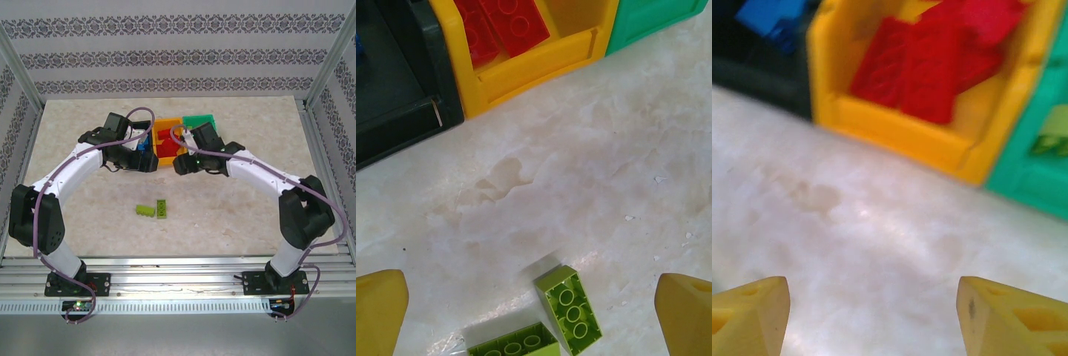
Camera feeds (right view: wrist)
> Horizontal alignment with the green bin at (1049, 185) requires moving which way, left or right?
right
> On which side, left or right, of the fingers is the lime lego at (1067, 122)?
right
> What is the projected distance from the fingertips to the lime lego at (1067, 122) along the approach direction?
about 10cm
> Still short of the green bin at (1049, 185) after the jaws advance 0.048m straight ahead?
yes
